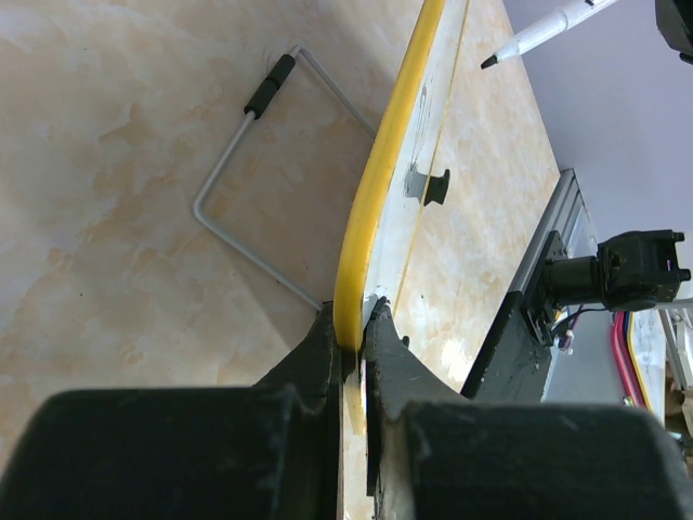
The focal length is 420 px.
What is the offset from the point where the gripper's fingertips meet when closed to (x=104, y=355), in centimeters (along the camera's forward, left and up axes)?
(2.7, 10.5, -2.1)

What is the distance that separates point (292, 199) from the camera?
0.265 metres

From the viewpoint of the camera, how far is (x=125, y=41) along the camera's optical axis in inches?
7.90

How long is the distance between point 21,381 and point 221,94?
6.61 inches

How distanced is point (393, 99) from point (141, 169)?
147mm

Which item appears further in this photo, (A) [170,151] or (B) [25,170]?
(A) [170,151]

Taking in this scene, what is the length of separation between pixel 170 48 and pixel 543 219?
57.1 centimetres

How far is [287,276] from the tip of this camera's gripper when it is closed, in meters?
0.113

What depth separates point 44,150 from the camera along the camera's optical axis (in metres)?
0.170

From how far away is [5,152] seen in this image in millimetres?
161

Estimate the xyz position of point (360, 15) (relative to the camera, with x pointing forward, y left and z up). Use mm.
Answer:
(350, -7, 204)

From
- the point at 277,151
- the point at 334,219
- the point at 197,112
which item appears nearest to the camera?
the point at 197,112

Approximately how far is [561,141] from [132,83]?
74.6 cm

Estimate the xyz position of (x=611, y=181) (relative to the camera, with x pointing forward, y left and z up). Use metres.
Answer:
(0.754, -0.467, 0.143)

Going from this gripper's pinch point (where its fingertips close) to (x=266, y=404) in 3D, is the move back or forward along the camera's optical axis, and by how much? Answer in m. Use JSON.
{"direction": "back", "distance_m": 0.111}

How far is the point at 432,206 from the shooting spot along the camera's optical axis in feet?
1.298

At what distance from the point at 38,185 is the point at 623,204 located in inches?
34.18

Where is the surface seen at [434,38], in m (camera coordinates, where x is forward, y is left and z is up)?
(0.113, -0.022, 0.060)

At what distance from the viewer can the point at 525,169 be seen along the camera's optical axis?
0.606 metres

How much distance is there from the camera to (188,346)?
20.4 cm

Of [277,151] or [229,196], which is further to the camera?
[277,151]

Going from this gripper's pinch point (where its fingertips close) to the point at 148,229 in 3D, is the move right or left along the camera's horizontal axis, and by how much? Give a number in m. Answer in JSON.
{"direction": "left", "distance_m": 0.096}

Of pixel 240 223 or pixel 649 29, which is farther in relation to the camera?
pixel 649 29

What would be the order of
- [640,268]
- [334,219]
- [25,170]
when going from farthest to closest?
[640,268]
[334,219]
[25,170]

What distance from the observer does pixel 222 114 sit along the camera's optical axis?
235 millimetres

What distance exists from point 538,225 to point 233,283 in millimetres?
526

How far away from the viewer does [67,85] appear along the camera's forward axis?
0.589 ft
